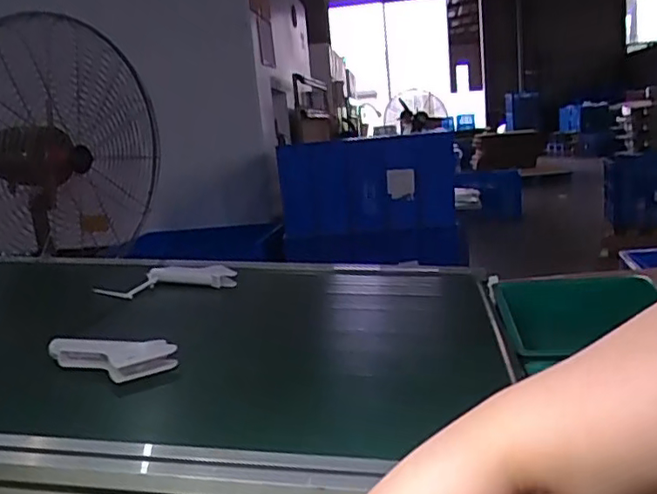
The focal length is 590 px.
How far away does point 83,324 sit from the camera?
117.9 centimetres

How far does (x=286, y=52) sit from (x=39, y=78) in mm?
1575

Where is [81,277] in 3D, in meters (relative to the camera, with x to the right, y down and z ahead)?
(-0.466, 0.058, 1.109)

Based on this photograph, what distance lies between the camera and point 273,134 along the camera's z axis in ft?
8.436

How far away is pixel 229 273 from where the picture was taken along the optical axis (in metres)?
0.972

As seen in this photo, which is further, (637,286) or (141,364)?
(637,286)

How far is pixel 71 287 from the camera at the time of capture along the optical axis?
3.673 ft

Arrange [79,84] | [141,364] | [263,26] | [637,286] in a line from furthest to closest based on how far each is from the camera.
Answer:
[263,26] → [79,84] → [637,286] → [141,364]

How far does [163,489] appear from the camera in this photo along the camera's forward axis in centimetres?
45.1

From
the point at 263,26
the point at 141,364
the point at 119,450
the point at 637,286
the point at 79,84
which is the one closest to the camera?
the point at 119,450

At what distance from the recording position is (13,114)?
1.220 m

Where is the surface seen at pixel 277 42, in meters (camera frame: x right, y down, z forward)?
(-0.208, -0.834, 2.399)

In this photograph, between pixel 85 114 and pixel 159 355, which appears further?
pixel 85 114

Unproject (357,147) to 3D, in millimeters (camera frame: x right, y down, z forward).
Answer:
(99, -337, 2002)

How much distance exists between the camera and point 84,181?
1408mm

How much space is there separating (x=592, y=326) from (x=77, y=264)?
0.930 m

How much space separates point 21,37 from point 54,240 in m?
0.483

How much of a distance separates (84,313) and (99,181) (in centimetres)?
41.2

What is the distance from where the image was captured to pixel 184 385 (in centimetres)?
101.9

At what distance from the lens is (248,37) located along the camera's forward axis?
2.120 metres

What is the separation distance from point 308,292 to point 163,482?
557 millimetres

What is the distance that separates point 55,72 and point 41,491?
103.4 centimetres

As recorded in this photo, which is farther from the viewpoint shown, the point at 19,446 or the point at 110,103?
the point at 110,103
